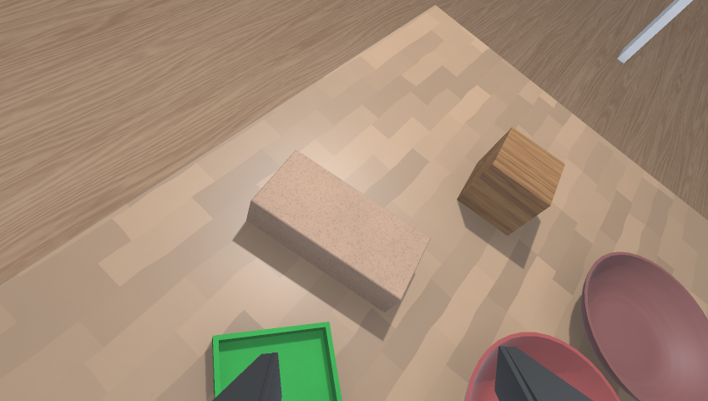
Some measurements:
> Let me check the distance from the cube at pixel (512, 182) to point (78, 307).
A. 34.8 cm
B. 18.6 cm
A
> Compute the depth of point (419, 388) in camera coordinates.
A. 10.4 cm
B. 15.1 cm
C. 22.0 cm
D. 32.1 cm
D
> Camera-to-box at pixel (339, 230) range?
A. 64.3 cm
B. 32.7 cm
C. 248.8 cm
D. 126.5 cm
B
